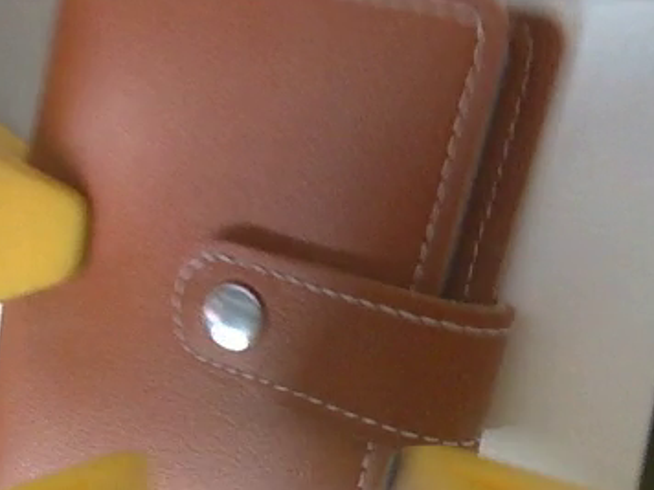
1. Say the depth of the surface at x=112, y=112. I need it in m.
Looks like 0.115 m.
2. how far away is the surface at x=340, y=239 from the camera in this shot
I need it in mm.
It's 102 mm away.
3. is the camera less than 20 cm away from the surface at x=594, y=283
yes
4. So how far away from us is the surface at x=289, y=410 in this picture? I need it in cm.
10.8 cm or so.
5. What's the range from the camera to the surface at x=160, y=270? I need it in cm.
I'd say 11.5 cm.
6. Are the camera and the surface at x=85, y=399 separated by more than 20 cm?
no
